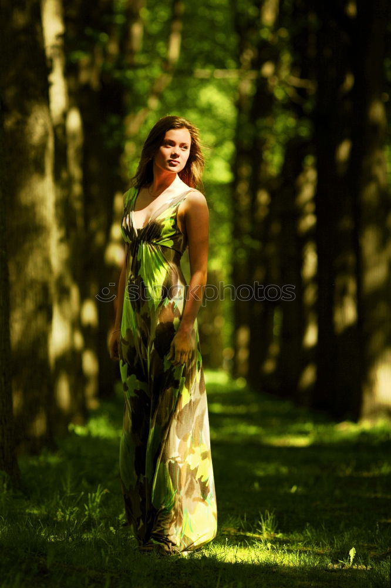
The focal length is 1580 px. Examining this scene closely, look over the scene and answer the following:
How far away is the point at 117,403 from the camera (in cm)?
3275

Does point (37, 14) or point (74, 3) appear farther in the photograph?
point (74, 3)

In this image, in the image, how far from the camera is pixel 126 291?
9.81 metres

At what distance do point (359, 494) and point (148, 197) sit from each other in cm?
603

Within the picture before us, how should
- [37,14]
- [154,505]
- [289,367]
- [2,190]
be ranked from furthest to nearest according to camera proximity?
[289,367] > [37,14] > [2,190] > [154,505]

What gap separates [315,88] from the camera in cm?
3369

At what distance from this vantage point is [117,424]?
25359 millimetres

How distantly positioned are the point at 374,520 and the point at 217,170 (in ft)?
183

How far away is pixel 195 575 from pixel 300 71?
96.9 feet

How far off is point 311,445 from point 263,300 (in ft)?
86.0

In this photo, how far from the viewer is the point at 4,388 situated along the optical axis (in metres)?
12.2

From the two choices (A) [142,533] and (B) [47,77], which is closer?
(A) [142,533]

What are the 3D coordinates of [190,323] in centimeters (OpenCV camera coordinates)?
(-3, 17, 920)

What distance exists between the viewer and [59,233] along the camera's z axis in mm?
21906

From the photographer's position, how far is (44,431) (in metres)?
16.7

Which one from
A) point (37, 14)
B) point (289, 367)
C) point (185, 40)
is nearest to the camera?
point (37, 14)

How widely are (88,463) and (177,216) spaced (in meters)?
7.32

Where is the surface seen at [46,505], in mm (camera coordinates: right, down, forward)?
(-1115, 1575, 11820)

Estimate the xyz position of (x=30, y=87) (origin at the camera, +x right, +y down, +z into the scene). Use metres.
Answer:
(-1.71, -2.14, 16.42)

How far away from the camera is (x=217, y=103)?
6594 cm

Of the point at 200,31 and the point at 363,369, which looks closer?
the point at 363,369

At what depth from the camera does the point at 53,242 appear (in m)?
17.5

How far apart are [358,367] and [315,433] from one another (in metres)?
1.38
